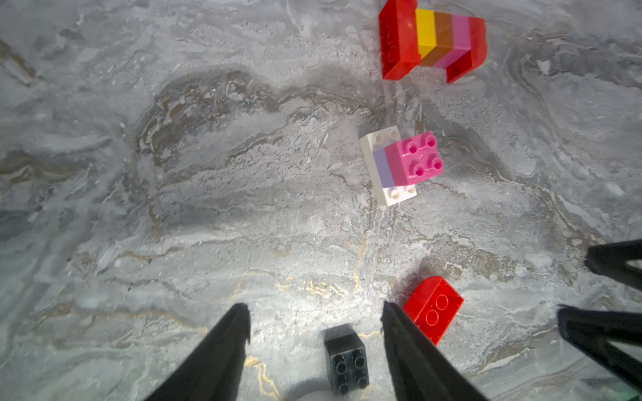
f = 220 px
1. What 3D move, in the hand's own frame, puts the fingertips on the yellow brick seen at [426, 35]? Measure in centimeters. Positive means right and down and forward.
+10.1, -11.3, +17.8
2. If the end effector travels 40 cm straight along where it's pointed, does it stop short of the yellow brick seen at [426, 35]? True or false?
false
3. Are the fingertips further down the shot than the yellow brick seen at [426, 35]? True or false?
true
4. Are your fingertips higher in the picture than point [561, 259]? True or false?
false
